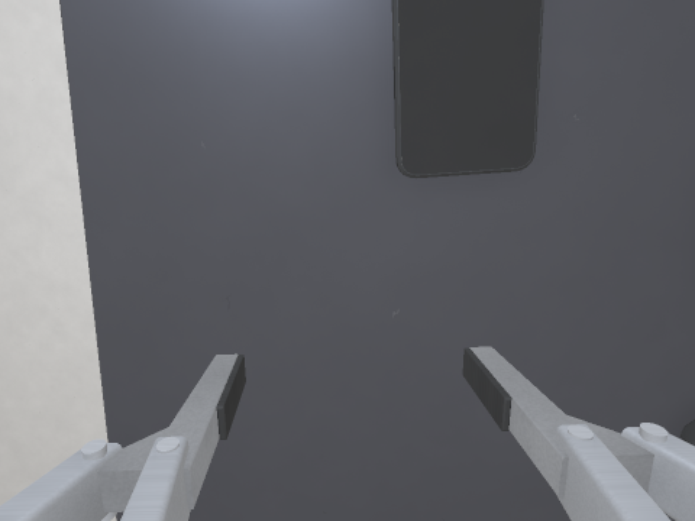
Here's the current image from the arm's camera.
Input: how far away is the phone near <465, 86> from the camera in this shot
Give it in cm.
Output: Its depth is about 21.0 cm.
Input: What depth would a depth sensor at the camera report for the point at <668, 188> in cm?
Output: Depth: 23.6 cm.
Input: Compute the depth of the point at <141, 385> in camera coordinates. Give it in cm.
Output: Close to 25.2 cm.
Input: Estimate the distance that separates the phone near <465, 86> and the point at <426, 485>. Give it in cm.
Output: Around 24.9 cm, point to point.
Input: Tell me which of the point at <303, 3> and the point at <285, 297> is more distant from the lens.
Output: The point at <285, 297> is more distant.
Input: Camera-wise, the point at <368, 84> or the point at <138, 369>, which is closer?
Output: Should be the point at <368, 84>.
